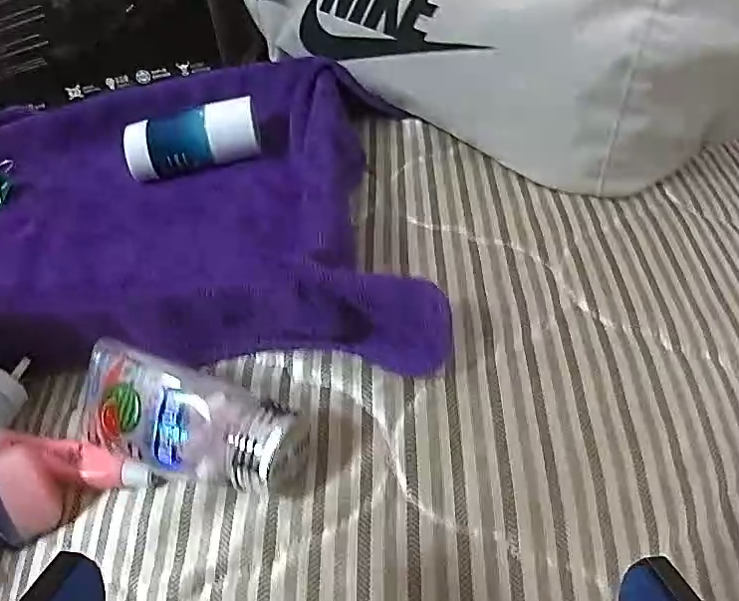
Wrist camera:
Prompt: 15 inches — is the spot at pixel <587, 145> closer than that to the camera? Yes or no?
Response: yes

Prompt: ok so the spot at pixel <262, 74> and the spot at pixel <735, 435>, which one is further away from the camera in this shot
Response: the spot at pixel <262, 74>

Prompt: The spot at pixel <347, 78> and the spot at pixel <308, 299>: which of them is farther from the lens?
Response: the spot at pixel <347, 78>

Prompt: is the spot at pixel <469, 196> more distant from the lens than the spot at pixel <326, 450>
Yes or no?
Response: yes

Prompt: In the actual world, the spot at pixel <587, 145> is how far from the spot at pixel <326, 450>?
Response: 7.3 inches

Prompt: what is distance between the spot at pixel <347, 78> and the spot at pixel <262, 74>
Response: 2.2 inches

